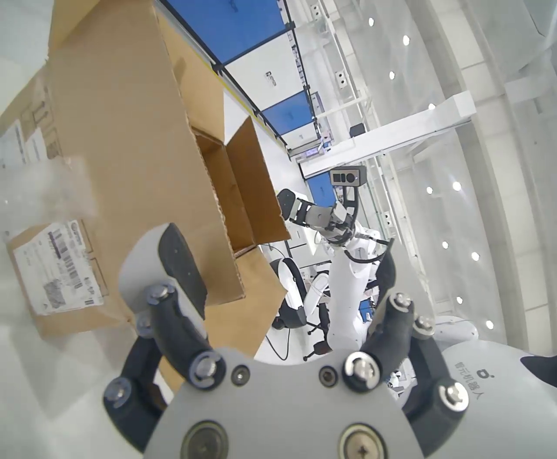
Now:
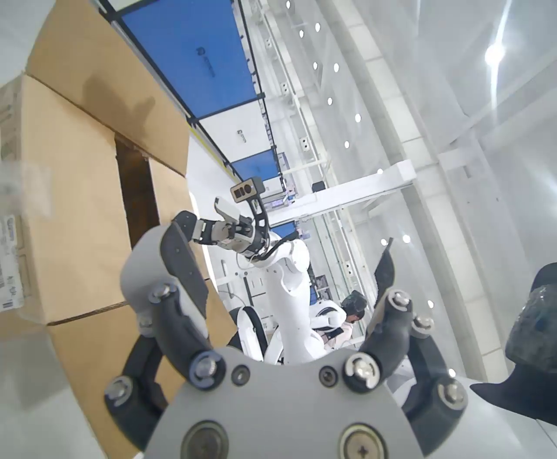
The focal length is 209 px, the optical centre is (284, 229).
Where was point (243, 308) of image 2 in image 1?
[282, 260]
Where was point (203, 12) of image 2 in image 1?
out of view
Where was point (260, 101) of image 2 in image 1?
[289, 32]
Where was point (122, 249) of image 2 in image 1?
hidden
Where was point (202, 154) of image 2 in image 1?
[233, 107]
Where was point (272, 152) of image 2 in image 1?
[305, 93]
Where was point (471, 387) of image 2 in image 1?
[522, 359]
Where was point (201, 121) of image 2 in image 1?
[227, 66]
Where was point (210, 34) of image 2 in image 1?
out of view
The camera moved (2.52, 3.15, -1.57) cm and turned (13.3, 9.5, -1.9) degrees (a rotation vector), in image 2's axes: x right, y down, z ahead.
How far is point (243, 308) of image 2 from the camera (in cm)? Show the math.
Match in image 1: (282, 260)
Lens distortion: small
Without the rotation = (282, 260) rotated by (-13.3, -9.5, 1.9) degrees = (244, 313)
Shift in y = 313 - 308 = 5 px, too small to triangulate
Estimated depth ≈ 215.9 cm
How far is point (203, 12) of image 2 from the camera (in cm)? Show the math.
Match in image 1: out of view, so can't triangulate
Estimated depth ≈ 173.5 cm
